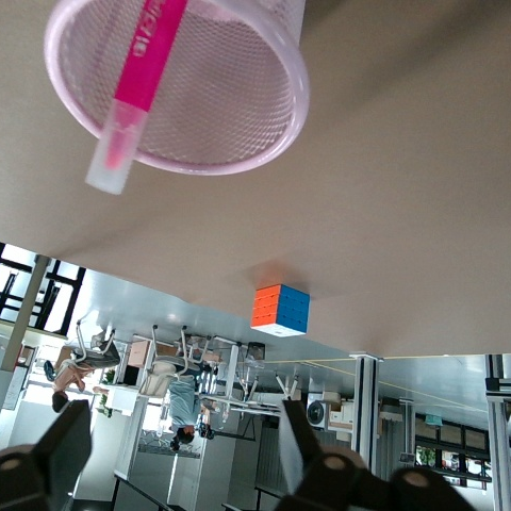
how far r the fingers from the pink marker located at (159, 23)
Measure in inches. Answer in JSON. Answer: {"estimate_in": 5.7}
